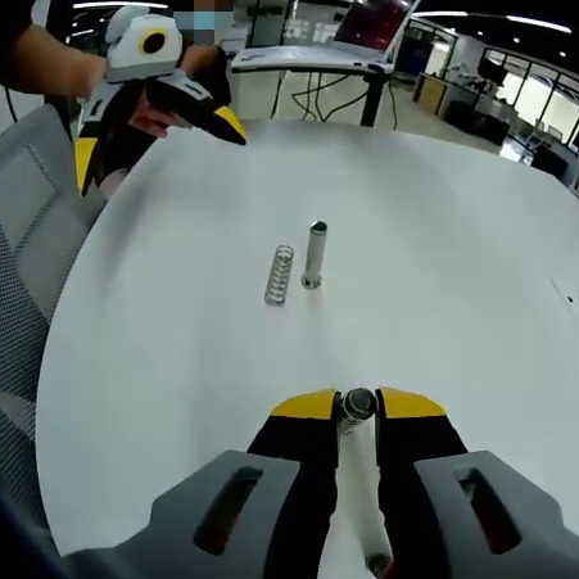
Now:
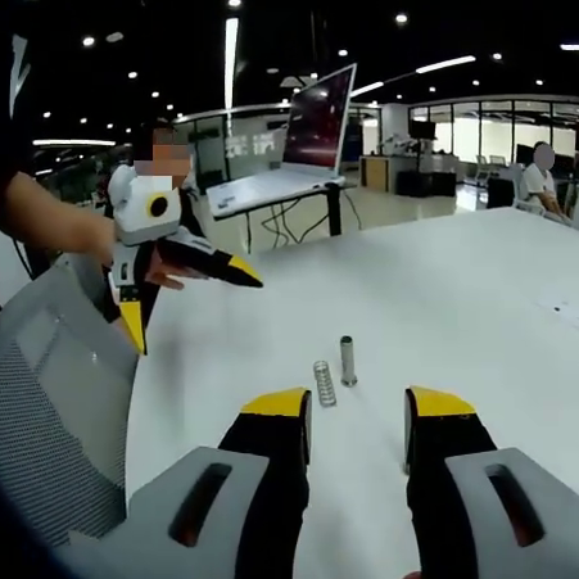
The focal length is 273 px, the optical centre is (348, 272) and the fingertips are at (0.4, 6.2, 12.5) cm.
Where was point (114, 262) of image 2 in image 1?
[91, 99]
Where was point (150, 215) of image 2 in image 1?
[142, 51]
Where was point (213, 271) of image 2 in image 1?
[198, 119]
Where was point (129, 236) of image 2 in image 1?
[114, 73]
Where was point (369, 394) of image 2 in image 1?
[330, 306]
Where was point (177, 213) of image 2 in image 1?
[176, 54]
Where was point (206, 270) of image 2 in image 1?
[190, 117]
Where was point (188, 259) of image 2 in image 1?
[175, 104]
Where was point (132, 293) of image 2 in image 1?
[95, 129]
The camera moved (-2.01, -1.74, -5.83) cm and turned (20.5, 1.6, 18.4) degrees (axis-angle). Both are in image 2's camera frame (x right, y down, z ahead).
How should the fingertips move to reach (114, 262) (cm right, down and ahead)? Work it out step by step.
In image 1: (91, 99)
Lens distortion: too large to triangulate
Depth by eye ≈ 19.6 cm
Right of the camera ≈ -23.2 cm
Down from the camera ≈ -1.0 cm
From the fingertips = (right, down, depth) − fingertips = (-23.2, -1.0, 19.6) − (0.4, 6.2, 12.5) = (-23.6, -7.2, 7.1) cm
Would the fingertips close on that exact spot? no
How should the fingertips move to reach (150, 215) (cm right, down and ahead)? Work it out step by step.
In image 1: (142, 51)
Lens distortion: too large to triangulate
Depth by eye ≈ 22.0 cm
Right of the camera ≈ -20.2 cm
Down from the camera ≈ -5.9 cm
From the fingertips = (right, down, depth) − fingertips = (-20.2, -5.9, 22.0) − (0.4, 6.2, 12.5) = (-20.6, -12.1, 9.5) cm
Would the fingertips close on that exact spot? no
